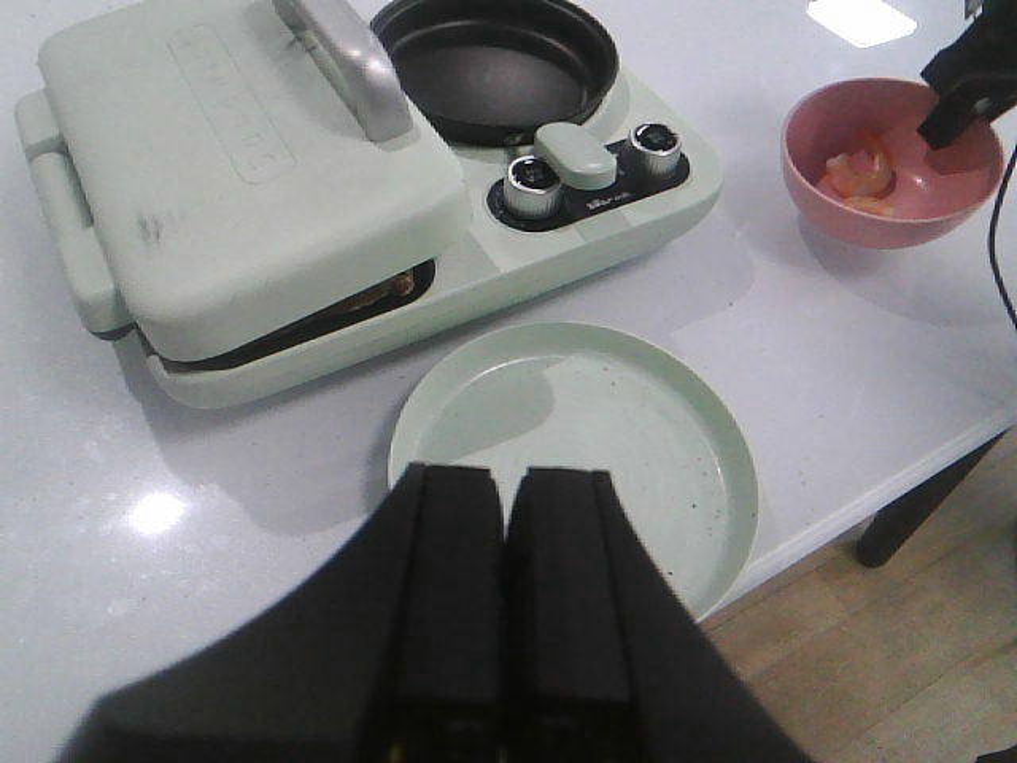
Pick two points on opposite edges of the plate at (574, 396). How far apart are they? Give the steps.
Physical span ≈ 18.3 cm
Edge pixels: (428, 373), (757, 517)
Apparent span = √((757 − 428)² + (517 − 373)²) = 359 px
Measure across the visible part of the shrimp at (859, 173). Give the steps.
Physical span ≈ 4.7 cm
Edge pixels: (836, 191), (887, 153)
Apparent span = √((887 − 836)² + (191 − 153)²) = 64 px
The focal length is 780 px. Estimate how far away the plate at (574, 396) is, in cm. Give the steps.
Depth = focal length × physical span / apparent span = 780 × 18.3 / 359 = 39.8 cm
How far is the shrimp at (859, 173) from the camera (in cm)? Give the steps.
Depth = focal length × physical span / apparent span = 780 × 4.7 / 64 = 57.3 cm
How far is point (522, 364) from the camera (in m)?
0.446
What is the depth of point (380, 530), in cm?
9.5
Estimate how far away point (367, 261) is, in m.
0.363
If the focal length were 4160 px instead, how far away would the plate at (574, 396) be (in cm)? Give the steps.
Depth = focal length × physical span / apparent span = 4160 × 18.3 / 359 = 212.1 cm
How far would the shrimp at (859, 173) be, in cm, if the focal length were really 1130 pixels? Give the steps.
Depth = focal length × physical span / apparent span = 1130 × 4.7 / 64 = 83.0 cm
